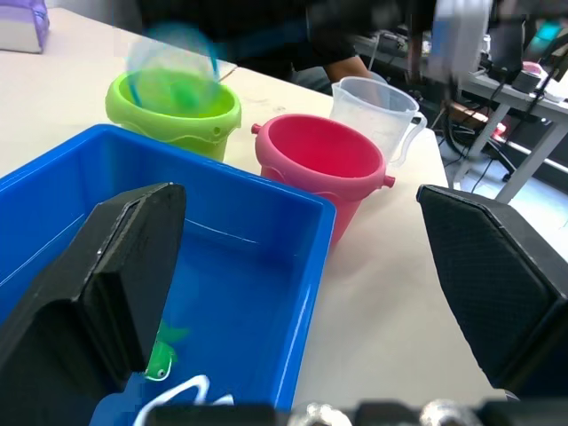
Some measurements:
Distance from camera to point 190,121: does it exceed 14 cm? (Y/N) Y
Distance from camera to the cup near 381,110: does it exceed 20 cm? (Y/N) Y
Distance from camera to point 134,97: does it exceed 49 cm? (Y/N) N
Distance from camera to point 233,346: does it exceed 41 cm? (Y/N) N
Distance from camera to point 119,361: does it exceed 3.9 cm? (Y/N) Y
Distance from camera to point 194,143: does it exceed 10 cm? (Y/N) Y
